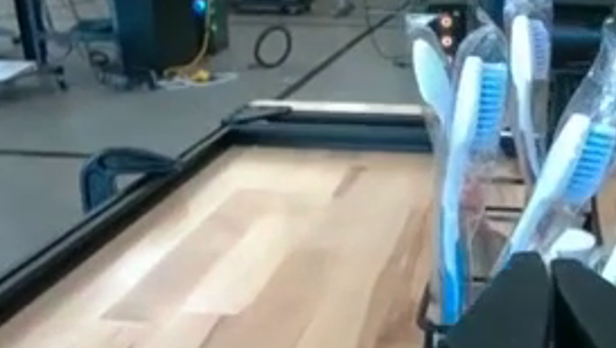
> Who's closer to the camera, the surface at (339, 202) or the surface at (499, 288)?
the surface at (499, 288)
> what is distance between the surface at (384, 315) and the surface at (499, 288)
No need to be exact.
367 mm
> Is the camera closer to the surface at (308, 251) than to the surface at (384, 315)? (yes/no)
no
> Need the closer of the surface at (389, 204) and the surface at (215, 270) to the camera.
the surface at (215, 270)
